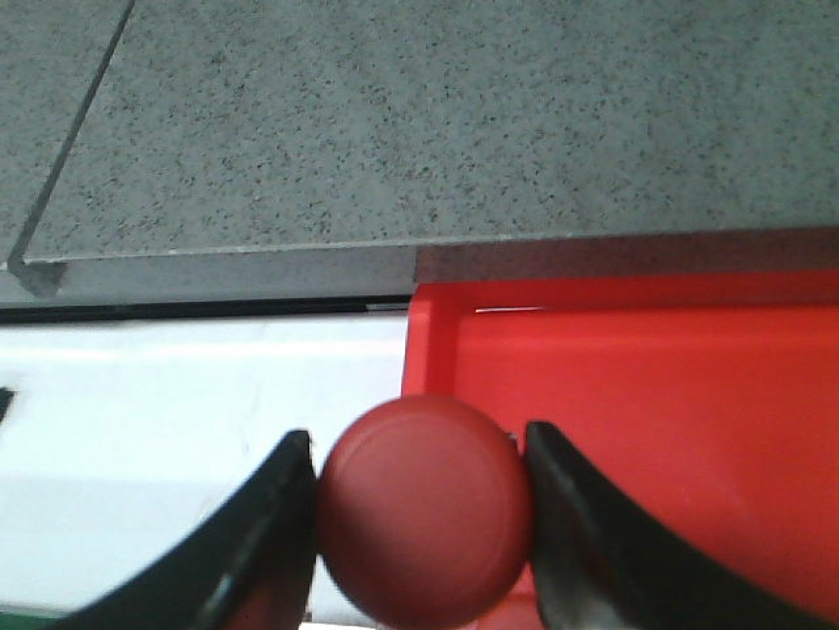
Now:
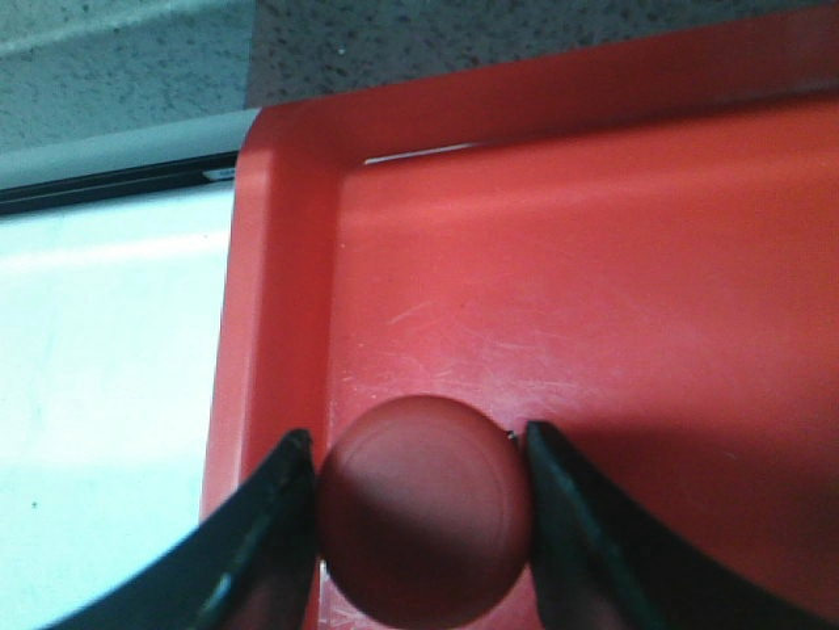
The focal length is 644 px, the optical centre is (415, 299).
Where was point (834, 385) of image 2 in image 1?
[733, 455]
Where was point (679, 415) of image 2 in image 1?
[654, 466]
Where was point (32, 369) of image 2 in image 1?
[243, 417]
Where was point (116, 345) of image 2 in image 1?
[305, 406]
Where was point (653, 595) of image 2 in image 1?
on the gripper
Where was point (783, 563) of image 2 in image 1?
[706, 545]
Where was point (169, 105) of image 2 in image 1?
[392, 275]
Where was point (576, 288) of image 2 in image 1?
[598, 394]
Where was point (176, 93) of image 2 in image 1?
[401, 271]
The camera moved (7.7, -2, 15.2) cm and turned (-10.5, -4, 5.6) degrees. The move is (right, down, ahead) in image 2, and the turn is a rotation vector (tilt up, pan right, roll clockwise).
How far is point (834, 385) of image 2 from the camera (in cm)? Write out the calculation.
Same point in image 1: (733, 455)
Lens distortion: small
Corrected for the turn = (733, 455) rotated by (10.5, 4, -5.6) degrees = (791, 304)
Shift in y = 304 - 385 = -81 px
Pixels from centre = 304 - 299 = 5 px
Depth = (focal length * move down - pixels from centre * move ahead) / shift = (644 * (-2) - 5 * 15.2) / (-81) = (-1288 - 76) / (-81) = -1364 / (-81) = 16.8 cm
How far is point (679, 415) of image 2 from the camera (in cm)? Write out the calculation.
Same point in image 1: (654, 466)
Lens distortion: small
Corrected for the turn = (654, 466) rotated by (10.5, 4, -5.6) degrees = (709, 322)
Shift in y = 322 - 415 = -93 px
Pixels from centre = 322 - 299 = 23 px
Depth = (focal length * move down - pixels from centre * move ahead) / shift = (644 * (-2) - 23 * 15.2) / (-93) = (-1288 - 349.6) / (-93) = -1637.6 / (-93) = 17.6 cm
